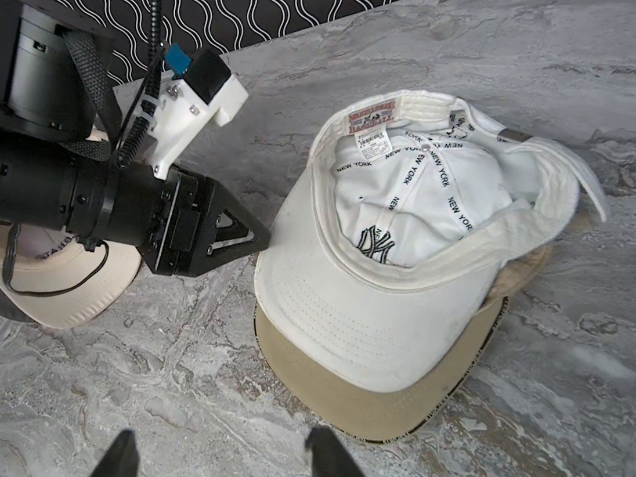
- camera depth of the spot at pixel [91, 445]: 37.4cm
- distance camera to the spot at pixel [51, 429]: 39.3cm
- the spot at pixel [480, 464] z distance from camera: 31.5cm
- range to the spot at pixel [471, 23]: 54.2cm
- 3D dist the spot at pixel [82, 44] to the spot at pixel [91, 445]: 38.0cm
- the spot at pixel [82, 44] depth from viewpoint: 17.3cm
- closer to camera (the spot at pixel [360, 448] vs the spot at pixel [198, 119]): The spot at pixel [198, 119]
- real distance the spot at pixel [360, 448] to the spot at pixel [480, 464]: 8.2cm
